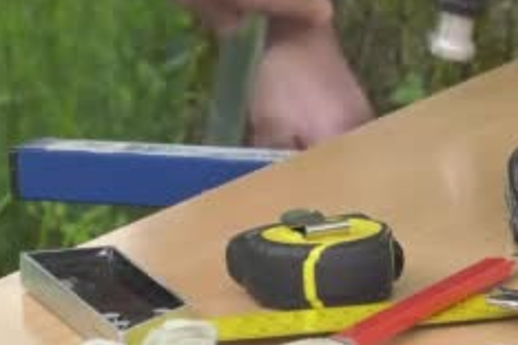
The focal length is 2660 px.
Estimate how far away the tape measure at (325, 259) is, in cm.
214.1
